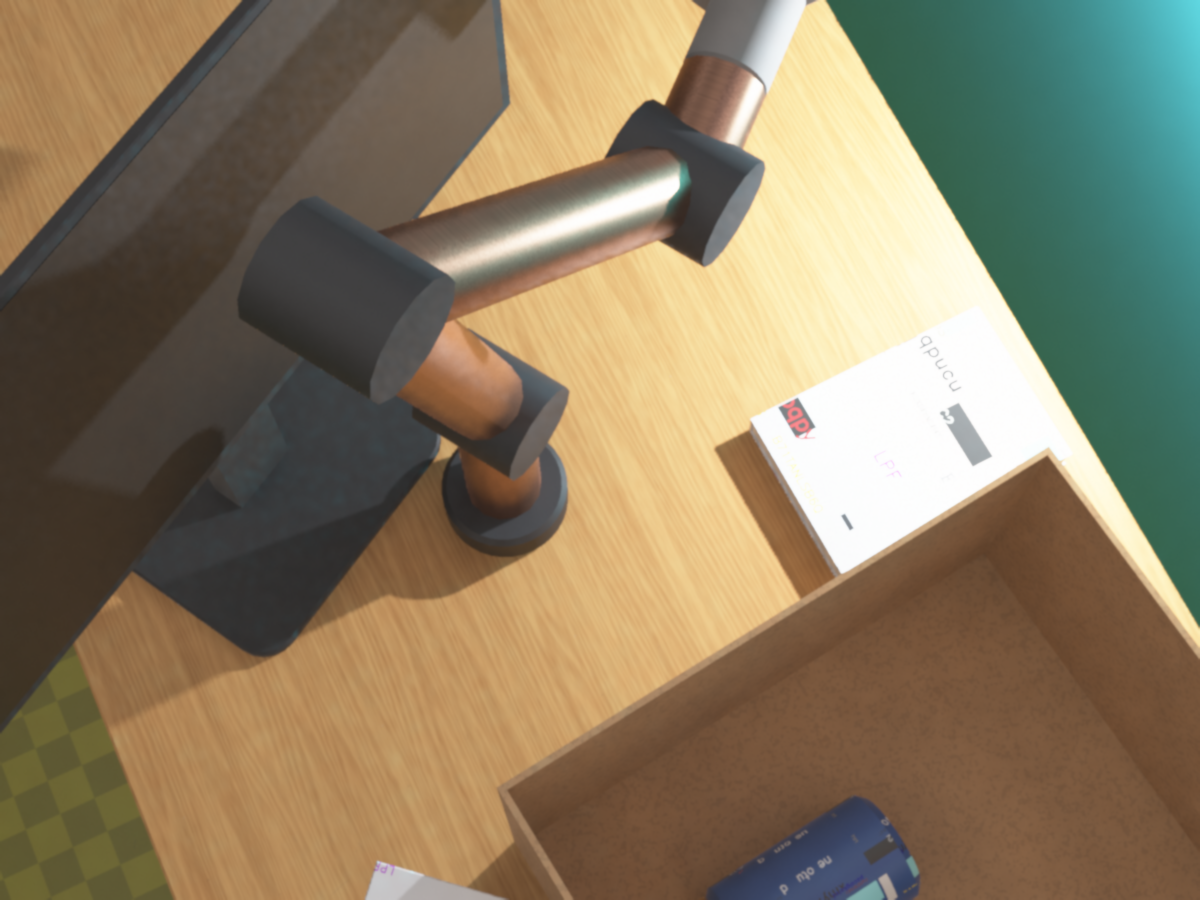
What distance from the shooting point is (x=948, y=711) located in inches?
53.98

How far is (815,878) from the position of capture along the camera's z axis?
4.122ft

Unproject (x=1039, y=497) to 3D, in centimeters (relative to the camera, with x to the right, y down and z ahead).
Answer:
(28.4, 3.1, 125.5)

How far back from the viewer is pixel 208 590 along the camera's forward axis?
139.6cm

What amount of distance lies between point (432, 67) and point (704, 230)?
246 millimetres

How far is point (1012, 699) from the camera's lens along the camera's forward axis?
1374mm

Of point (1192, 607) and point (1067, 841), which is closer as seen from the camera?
point (1067, 841)

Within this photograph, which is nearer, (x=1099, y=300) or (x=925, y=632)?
(x=925, y=632)

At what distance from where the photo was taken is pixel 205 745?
1369 millimetres

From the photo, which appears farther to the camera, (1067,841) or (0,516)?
(1067,841)

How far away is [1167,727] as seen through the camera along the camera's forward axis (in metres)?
1.27

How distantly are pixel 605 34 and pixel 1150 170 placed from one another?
515 millimetres

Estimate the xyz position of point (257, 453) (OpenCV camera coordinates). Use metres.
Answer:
(-0.243, 0.002, 1.380)

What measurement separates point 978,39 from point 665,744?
36.54 inches

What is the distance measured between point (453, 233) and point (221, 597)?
0.54m

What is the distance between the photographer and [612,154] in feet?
3.60

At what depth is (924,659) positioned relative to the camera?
1.38 m

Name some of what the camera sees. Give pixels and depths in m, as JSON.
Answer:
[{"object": "monitor", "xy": [173, 350], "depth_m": 1.136}]
